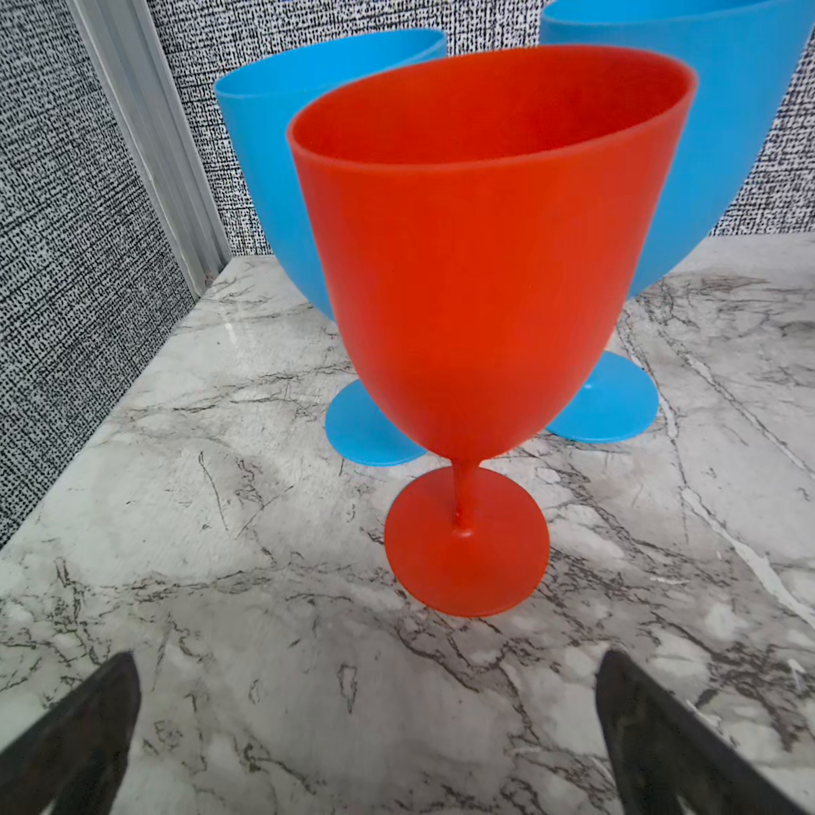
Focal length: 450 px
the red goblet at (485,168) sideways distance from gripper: Right 2.0 centimeters
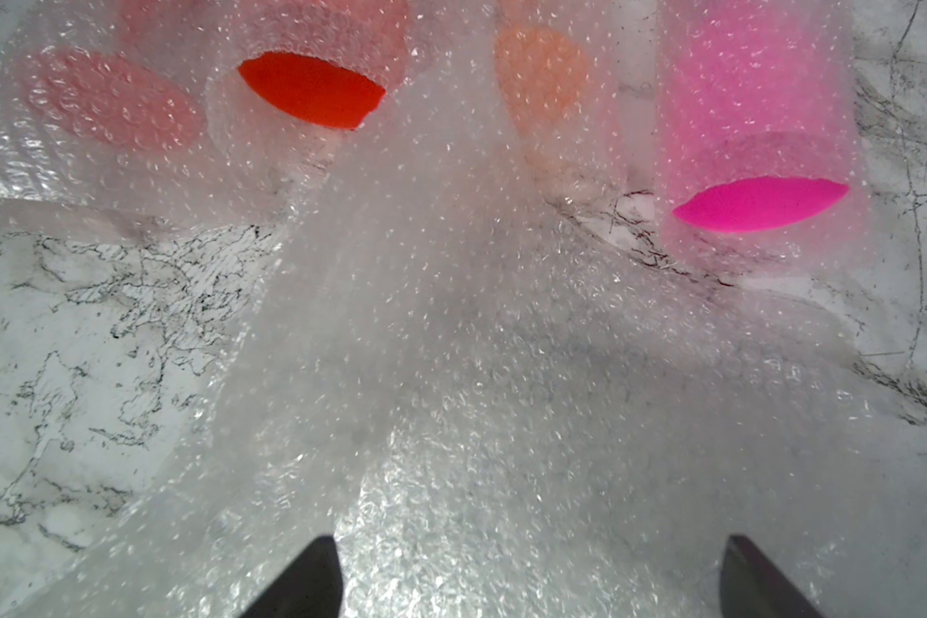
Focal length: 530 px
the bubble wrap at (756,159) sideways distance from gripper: Right 9.3 centimeters
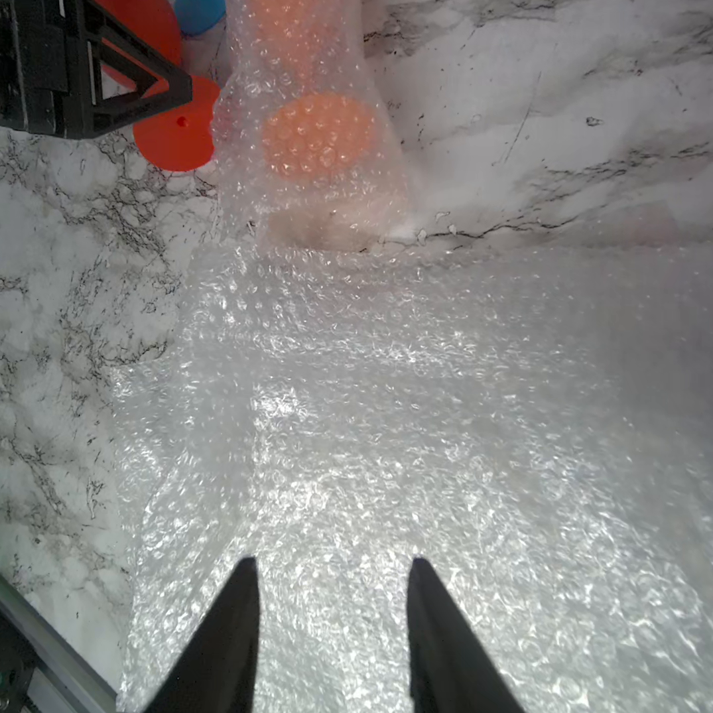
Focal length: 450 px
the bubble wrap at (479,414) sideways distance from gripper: Right 7.8 centimeters
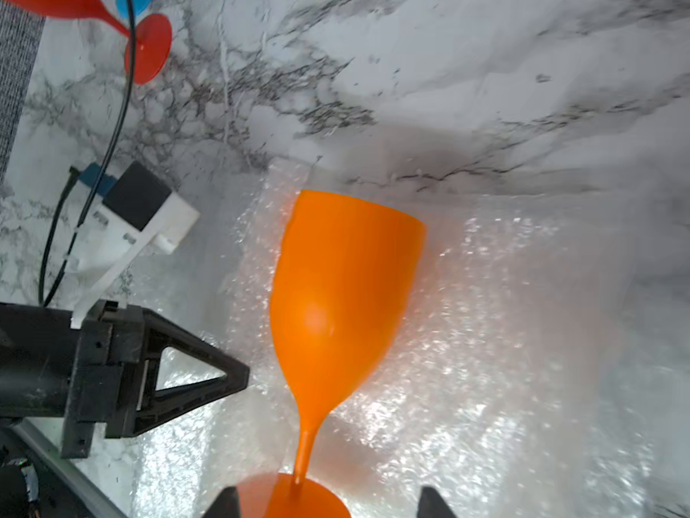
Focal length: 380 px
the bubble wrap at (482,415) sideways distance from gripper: Right 9.3 centimeters
